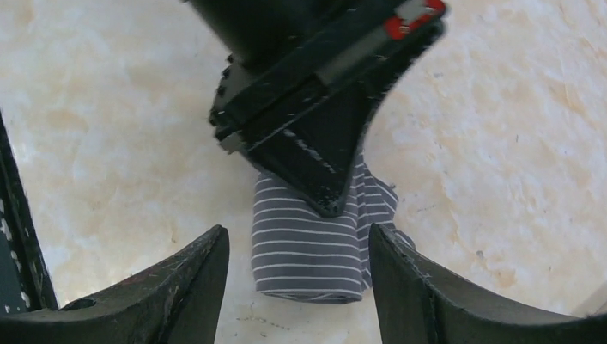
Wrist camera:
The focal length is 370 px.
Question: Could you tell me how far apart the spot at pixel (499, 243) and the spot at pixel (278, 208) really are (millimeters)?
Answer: About 189 millimeters

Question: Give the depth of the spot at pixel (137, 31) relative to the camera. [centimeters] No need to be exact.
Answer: About 25 centimeters

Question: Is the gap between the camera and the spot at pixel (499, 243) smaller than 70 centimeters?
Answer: Yes

